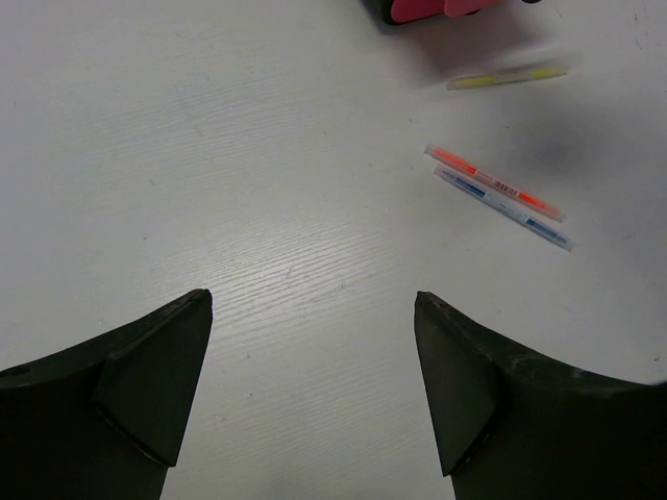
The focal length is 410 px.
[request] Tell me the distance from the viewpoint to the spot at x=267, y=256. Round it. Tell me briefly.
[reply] It's roughly 35 cm from the lens.
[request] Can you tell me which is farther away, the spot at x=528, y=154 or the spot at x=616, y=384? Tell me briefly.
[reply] The more distant is the spot at x=528, y=154.
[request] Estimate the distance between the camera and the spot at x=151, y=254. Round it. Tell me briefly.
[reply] I'd estimate 34 cm.
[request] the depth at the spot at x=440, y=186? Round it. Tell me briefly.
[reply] It's roughly 40 cm from the lens.
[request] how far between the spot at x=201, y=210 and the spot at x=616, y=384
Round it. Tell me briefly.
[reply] About 34 cm, straight-line.
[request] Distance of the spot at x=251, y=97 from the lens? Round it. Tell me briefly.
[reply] Close to 40 cm.
